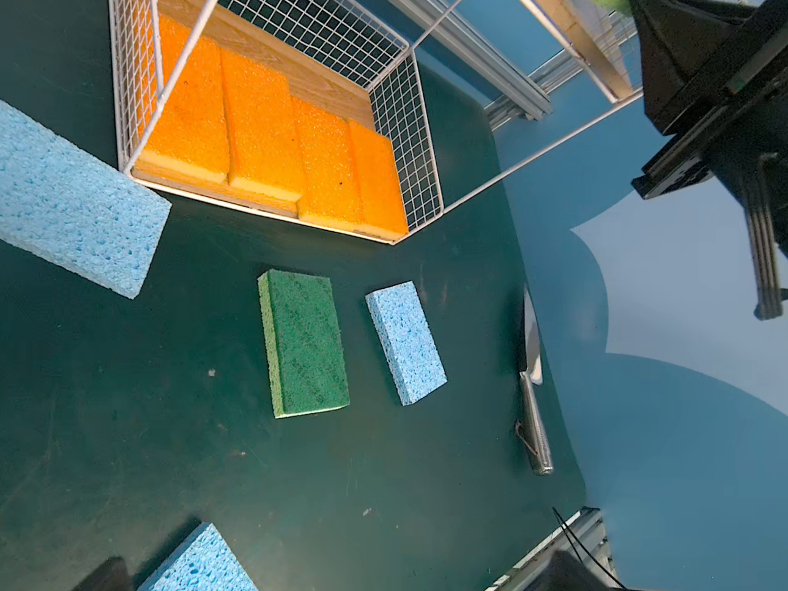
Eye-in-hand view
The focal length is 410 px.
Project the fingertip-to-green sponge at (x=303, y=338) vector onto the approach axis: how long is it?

9.5 inches.

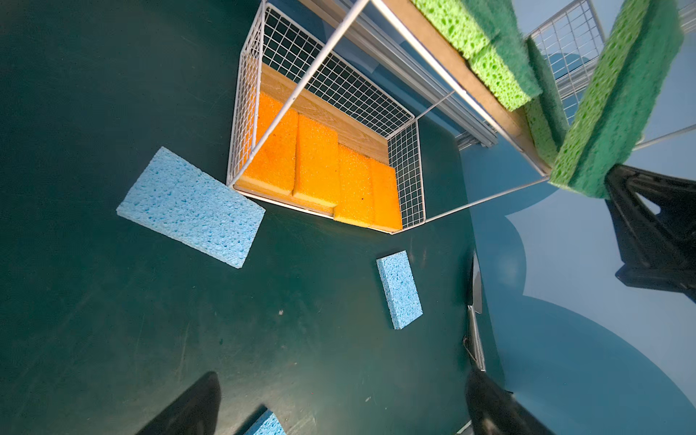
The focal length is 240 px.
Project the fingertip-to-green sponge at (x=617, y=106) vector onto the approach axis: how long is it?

4.5 inches.

